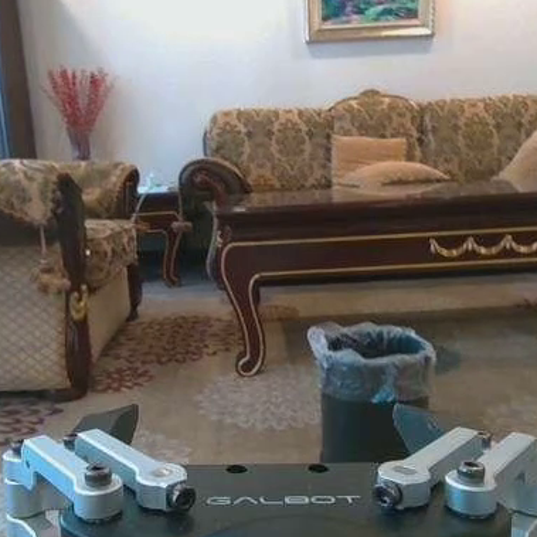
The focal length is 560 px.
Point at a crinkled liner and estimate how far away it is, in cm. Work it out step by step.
Location: (393, 366)
Opposite edges: (316, 362), (435, 362)
Apparent size = 435 - 316 = 119 px
Actual size: about 22.4 cm
Depth = focal length * actual size / apparent size = 560 * 22.4 / 119 = 105.4 cm
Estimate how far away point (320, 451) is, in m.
1.196
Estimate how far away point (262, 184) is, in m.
3.255
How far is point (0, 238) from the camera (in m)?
1.351
